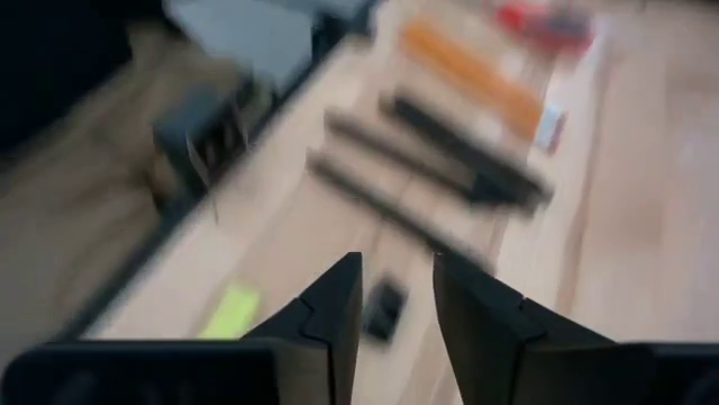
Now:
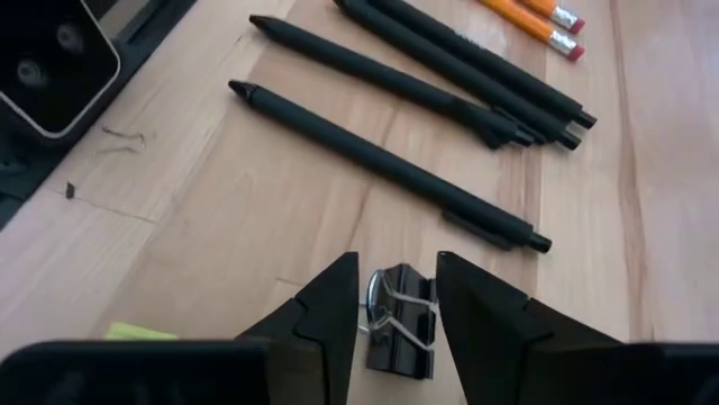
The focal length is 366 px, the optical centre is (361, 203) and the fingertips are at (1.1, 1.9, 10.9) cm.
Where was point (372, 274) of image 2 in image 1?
[377, 281]
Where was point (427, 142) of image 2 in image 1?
[429, 200]
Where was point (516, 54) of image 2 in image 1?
[509, 140]
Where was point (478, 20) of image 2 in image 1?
[485, 117]
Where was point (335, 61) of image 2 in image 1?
[374, 143]
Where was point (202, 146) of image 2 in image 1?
[286, 193]
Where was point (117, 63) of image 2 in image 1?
[242, 142]
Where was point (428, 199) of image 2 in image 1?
[421, 236]
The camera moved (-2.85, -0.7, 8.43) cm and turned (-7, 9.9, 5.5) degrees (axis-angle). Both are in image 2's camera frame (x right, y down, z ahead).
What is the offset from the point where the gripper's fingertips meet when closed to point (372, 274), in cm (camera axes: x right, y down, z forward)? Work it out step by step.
Same point in image 1: (377, 281)
Lens distortion: small
With the camera's turn undone = (377, 281) rotated by (7, -9.9, -5.5) degrees = (319, 237)
Disparity in x = 319 − 372 = -53 px
Pixels from centre = 319 − 361 = -42 px
Depth = (focal length × move right − pixels from centre × move ahead) ÷ disparity = (366 × (-2.85) − (-42) × 8.43) ÷ (-53) = (-1043.1 − (-354.06)) ÷ (-53) = -689.04 ÷ (-53) = 13.0 cm
Right of the camera = (x − centre x) × depth ÷ focal length = (372 − 361) × 13.0 ÷ 366 = 0.4 cm
Down from the camera = (y − centre y) × depth ÷ focal length = (274 − 203) × 13.0 ÷ 366 = 2.5 cm
Offset = (right, down, depth) − fingertips = (0.4, 2.5, 13.0) − (1.1, 1.9, 10.9) = (-0.7, 0.6, 2.1) cm
If I closed now, would that point be between the fingertips? no
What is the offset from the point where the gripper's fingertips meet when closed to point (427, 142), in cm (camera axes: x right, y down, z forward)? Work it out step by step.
Same point in image 1: (429, 200)
Lens distortion: small
With the camera's turn undone = (429, 200) rotated by (7, -9.9, -5.5) degrees = (363, 152)
Disparity in x = 363 − 427 = -64 px
Pixels from centre = 363 − 361 = 2 px
Depth = (focal length × move right − pixels from centre × move ahead) ÷ disparity = (366 × (-2.85) − 2 × 8.43) ÷ (-64) = (-1043.1 − 16.86) ÷ (-64) = -1059.96 ÷ (-64) = 16.6 cm
Right of the camera = (x − centre x) × depth ÷ focal length = (427 − 361) × 16.6 ÷ 366 = 3.0 cm
Down from the camera = (y − centre y) × depth ÷ focal length = (142 − 203) × 16.6 ÷ 366 = -2.8 cm
Offset = (right, down, depth) − fingertips = (3.0, -2.8, 16.6) − (1.1, 1.9, 10.9) = (1.9, -4.7, 5.7) cm
If I closed now, would that point be between the fingertips? no
